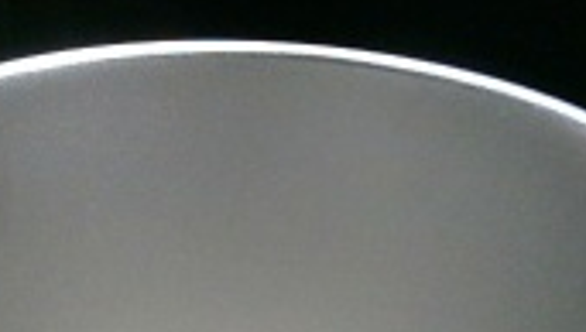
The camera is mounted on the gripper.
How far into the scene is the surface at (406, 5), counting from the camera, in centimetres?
116.5 centimetres or so.

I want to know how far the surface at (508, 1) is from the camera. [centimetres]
It's roughly 110.9 centimetres from the lens.

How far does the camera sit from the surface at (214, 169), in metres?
Around 0.130 metres.

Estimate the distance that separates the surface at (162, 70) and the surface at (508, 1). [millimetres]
1049 millimetres

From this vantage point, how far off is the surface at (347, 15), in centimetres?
Somewhere near 120.5 centimetres.

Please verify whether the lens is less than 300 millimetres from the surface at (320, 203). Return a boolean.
true

